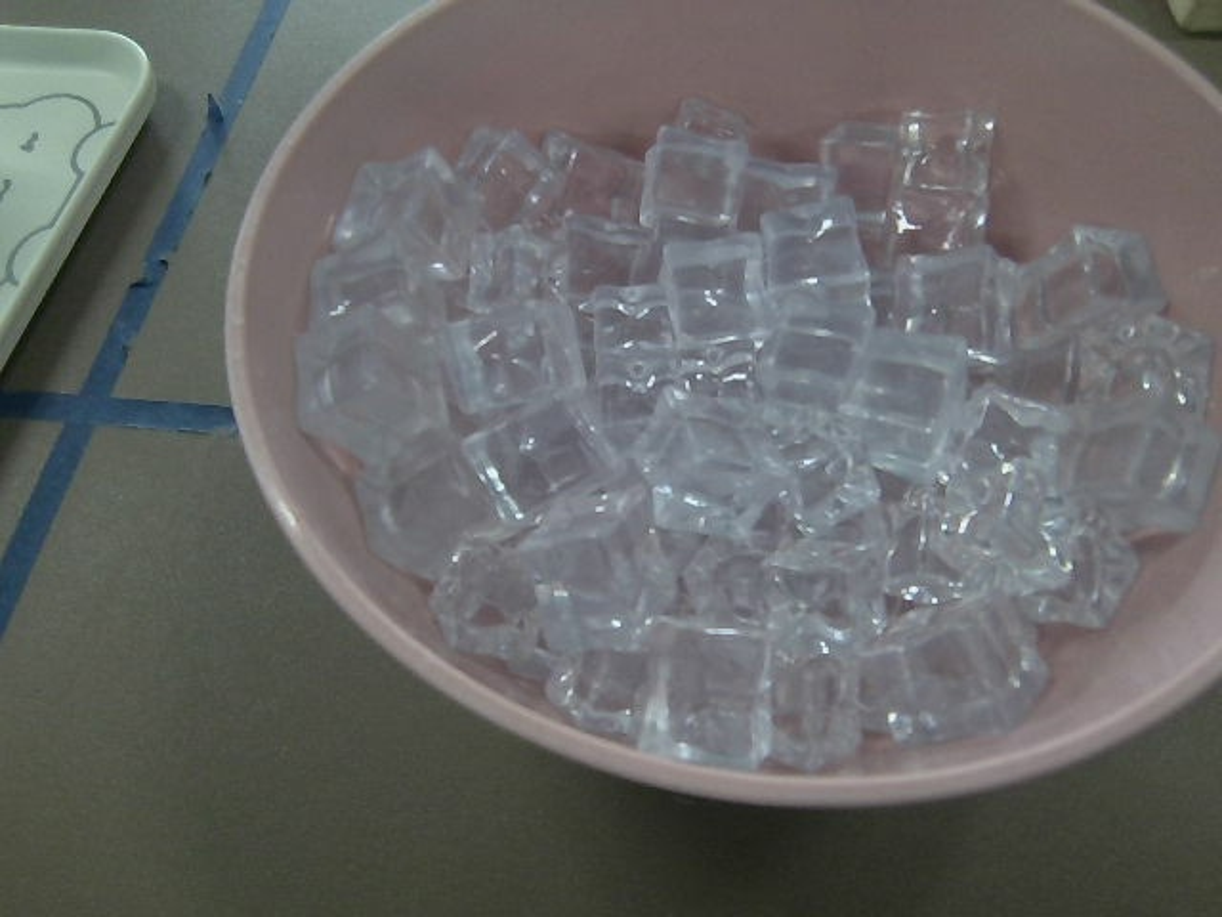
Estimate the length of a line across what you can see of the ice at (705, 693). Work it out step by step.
Physical size ≈ 2.2 cm
Endpoints: (646, 686), (768, 701)
Size in the image = √((768 - 646)² + (701 - 686)²) = 123 px
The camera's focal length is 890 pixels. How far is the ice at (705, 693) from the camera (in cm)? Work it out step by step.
Distance = focal length × physical size / size in the image = 890 × 2.2 / 123 = 15.9 cm
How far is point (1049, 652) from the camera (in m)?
0.168
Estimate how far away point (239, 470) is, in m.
0.256
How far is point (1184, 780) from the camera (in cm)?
20.9
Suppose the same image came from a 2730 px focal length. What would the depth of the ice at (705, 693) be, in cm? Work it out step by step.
Distance = focal length × physical size / size in the image = 2730 × 2.2 / 123 = 48.8 cm
